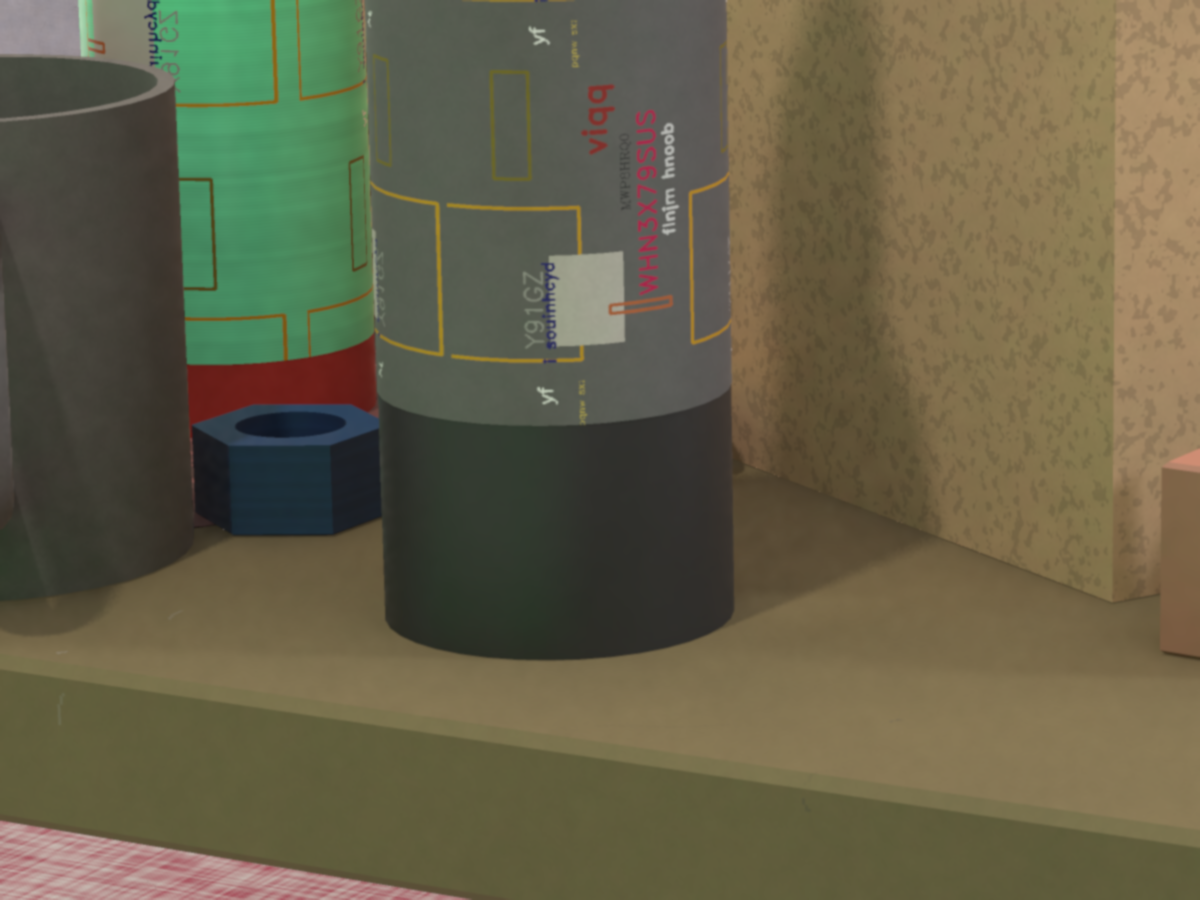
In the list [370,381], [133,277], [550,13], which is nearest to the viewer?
[550,13]

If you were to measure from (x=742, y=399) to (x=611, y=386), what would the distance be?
136 mm

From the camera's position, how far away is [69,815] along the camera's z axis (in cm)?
79.0

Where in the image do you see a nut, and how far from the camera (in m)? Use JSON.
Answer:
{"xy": [288, 469], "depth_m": 0.859}

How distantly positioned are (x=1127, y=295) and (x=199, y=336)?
0.216m

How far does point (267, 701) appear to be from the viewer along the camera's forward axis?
0.766 m

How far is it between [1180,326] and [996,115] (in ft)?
0.163

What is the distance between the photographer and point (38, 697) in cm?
78.8

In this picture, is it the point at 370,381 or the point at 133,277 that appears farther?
the point at 370,381

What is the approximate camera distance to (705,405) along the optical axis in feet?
2.577

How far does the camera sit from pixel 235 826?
0.774m

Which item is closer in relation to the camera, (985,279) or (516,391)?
(516,391)

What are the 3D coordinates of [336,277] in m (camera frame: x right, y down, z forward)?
(-0.052, -0.034, 0.939)

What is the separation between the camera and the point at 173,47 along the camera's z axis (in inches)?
36.16

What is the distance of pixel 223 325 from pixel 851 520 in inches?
5.58

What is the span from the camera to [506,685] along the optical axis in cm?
76.9

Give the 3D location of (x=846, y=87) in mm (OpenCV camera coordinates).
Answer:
(45, -66, 858)

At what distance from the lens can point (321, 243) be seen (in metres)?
0.935
